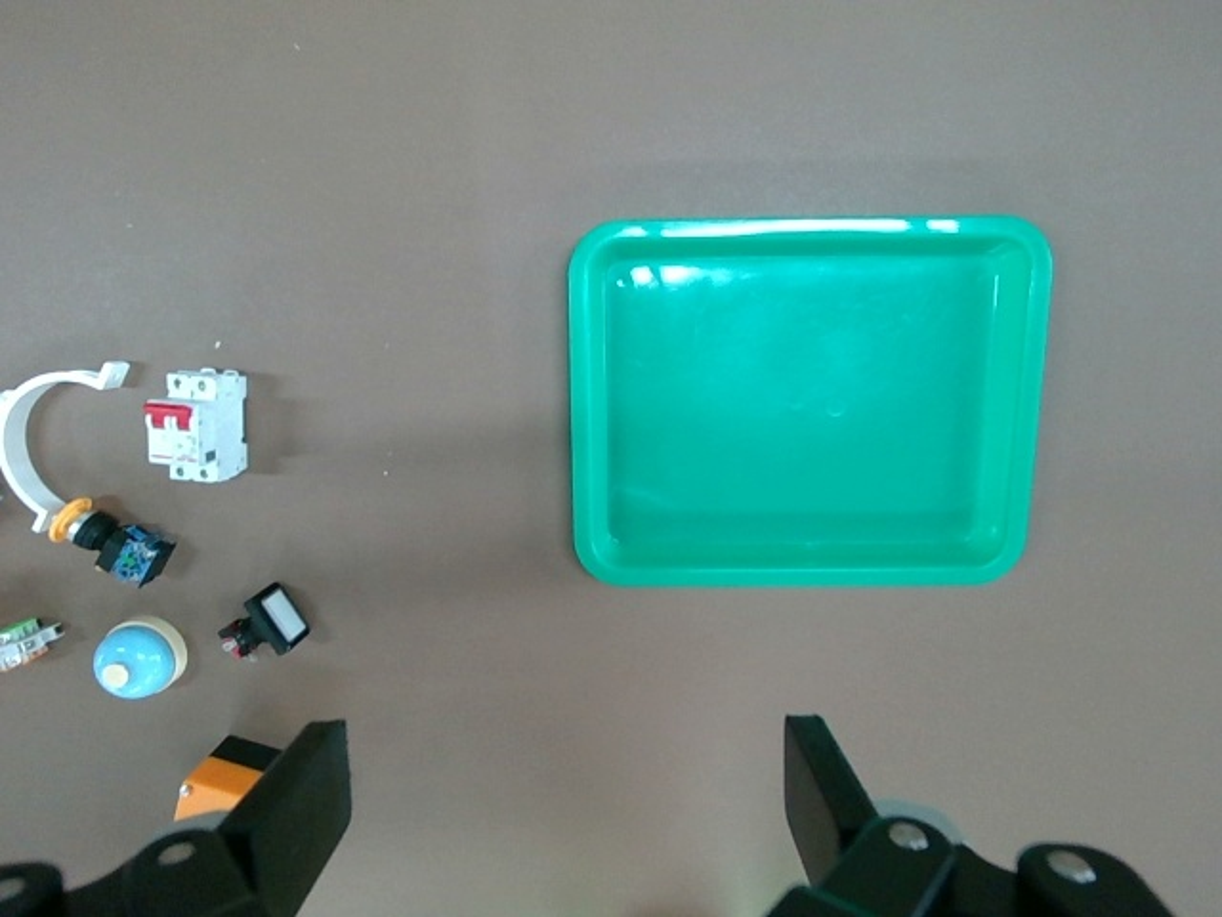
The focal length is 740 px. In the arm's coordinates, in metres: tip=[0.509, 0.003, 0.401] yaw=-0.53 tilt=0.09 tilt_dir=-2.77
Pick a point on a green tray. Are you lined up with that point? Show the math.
Green tray: pixel (808, 392)
Spot straight below the gripper: (624, 443)
Error right in the picture ≈ 0.137 m
Error up in the picture ≈ 0.036 m
Picture right, in the arm's axes = (cos(yaw), sin(yaw)) = (cos(-0.53), sin(-0.53)) = (0.863, -0.506)
Picture up, in the arm's axes = (-sin(yaw), cos(yaw)) = (0.506, 0.863)
Move = error right × picture right + error up × picture up = 0.137 × (0.863, -0.506) + 0.036 × (0.506, 0.863) = (0.136, -0.038) m
Goal = tip + move = (0.509, 0.003) + (0.136, -0.038) = (0.645, -0.035) m
Distance to move = √(0.136² + (-0.038)²) = 0.141 m
Lined up (within 0.02 m)? 0.141 ≥ 0.02, so no
